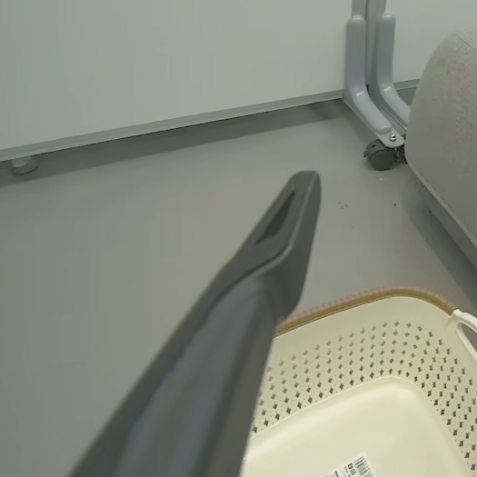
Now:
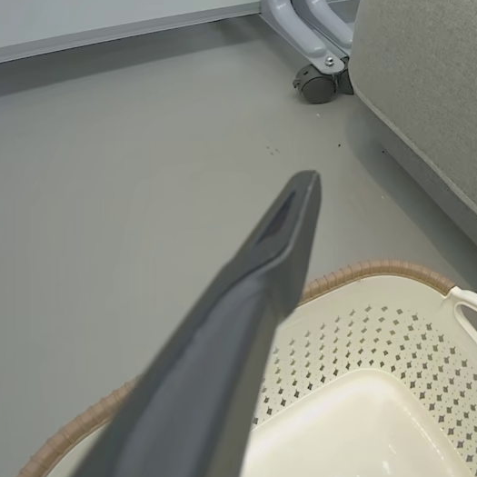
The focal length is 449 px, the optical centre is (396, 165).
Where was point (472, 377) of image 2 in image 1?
[468, 382]
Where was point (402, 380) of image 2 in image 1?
[422, 389]
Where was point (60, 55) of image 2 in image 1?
[195, 125]
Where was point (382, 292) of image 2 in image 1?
[403, 310]
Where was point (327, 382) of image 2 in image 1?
[357, 385]
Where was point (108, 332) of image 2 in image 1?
hidden
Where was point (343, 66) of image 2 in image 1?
[403, 142]
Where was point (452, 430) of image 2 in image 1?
[456, 431]
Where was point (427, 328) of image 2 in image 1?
[439, 343]
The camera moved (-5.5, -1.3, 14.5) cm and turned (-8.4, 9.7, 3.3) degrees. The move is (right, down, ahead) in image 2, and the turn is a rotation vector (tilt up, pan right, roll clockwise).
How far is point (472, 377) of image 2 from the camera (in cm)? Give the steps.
In image 1: (468, 382)
Lens distortion: small
Corrected for the turn = (468, 382) rotated by (8.4, -9.7, -3.3) degrees = (399, 301)
Disparity in y = 301 - 377 = -76 px
Pixels from centre = 301 - 165 = 136 px
Depth = (focal length × move down - pixels from centre × move ahead) / disparity = (449 × (-1.3) - 136 × 14.5) / (-76) = (-583.7 - 1972) / (-76) = -2555.7 / (-76) = 33.6 cm
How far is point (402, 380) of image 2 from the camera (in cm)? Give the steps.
In image 1: (422, 389)
Lens distortion: small
Corrected for the turn = (422, 389) rotated by (8.4, -9.7, -3.3) degrees = (357, 313)
Disparity in y = 313 - 380 = -67 px
Pixels from centre = 313 - 165 = 148 px
Depth = (focal length × move down - pixels from centre × move ahead) / disparity = (449 × (-1.3) - 148 × 14.5) / (-67) = (-583.7 - 2146) / (-67) = -2729.7 / (-67) = 40.7 cm
